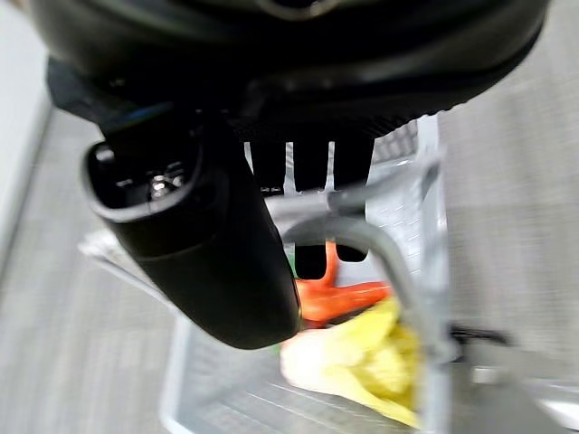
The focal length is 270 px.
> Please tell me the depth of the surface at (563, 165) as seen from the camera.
50.7 centimetres.
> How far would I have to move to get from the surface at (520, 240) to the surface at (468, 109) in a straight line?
30.3 centimetres.
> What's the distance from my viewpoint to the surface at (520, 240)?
50.5 centimetres.
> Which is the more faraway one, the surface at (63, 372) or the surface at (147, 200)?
The surface at (63, 372).
